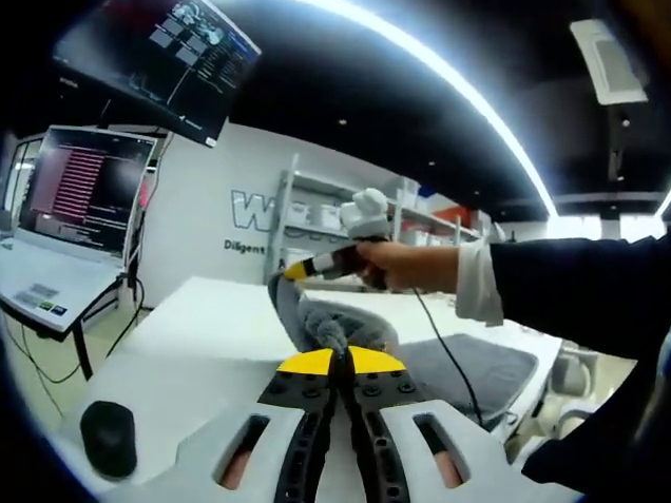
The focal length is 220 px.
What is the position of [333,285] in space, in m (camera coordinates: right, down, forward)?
(-0.021, 0.423, 2.788)

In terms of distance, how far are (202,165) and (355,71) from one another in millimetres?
2164

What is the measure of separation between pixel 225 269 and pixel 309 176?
5.035 feet

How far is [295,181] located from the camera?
102.82 inches

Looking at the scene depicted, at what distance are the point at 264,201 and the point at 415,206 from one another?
2.176 meters

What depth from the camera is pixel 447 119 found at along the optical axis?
224.3 cm

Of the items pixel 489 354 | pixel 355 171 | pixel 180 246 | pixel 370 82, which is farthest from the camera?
pixel 355 171

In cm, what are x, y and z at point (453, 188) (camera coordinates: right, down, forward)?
(233.5, -126.0, 388.3)

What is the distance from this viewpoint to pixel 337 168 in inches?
126.06

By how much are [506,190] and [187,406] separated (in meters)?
5.164

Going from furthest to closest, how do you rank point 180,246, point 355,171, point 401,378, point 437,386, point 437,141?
point 355,171 > point 437,141 > point 180,246 > point 437,386 > point 401,378

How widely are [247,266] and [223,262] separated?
32.3cm

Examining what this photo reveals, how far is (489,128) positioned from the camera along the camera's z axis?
7.009 ft

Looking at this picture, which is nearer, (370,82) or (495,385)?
(495,385)

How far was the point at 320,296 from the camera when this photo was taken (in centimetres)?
113.0

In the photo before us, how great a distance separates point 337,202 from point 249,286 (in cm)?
230.3

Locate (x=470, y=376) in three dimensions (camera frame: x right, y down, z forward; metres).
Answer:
(0.272, 0.256, 0.340)

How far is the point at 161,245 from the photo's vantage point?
2.183 meters

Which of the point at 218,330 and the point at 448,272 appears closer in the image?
the point at 448,272

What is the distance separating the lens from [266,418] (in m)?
0.054

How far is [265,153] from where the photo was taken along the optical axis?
272.9 cm

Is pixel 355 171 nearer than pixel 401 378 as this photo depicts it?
No

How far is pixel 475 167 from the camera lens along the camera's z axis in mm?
3075
